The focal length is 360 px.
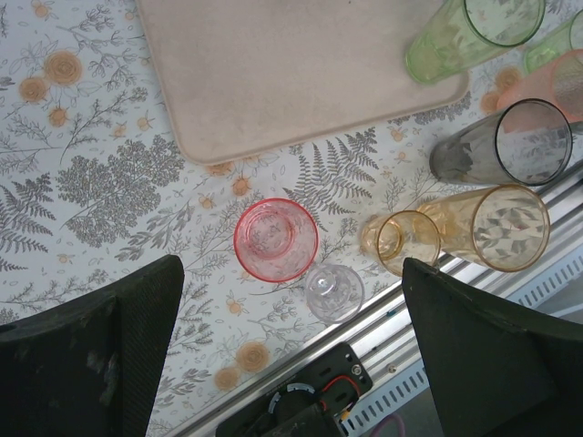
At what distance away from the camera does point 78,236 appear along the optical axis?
41.0 cm

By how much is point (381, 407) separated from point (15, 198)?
0.515m

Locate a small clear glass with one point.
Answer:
[334,292]

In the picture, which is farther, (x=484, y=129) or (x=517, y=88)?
(x=517, y=88)

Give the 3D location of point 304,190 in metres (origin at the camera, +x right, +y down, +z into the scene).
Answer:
(0.021, -0.036, 0.446)

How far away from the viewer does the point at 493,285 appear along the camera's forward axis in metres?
0.486

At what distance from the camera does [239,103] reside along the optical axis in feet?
1.407

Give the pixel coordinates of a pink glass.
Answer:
[275, 239]

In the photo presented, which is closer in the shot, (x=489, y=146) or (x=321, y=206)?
(x=489, y=146)

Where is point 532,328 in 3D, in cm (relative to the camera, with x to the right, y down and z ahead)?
(5.1, 2.3, 7.4)

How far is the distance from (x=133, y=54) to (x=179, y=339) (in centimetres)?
34.2

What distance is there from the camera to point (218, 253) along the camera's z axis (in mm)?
433

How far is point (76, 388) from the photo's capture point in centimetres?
7.6

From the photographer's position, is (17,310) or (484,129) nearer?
(484,129)

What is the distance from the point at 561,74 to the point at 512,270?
0.782 ft

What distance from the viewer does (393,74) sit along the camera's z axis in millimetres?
455

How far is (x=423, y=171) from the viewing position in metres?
0.467

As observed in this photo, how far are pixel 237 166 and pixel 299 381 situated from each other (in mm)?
279

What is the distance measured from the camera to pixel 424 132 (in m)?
0.466
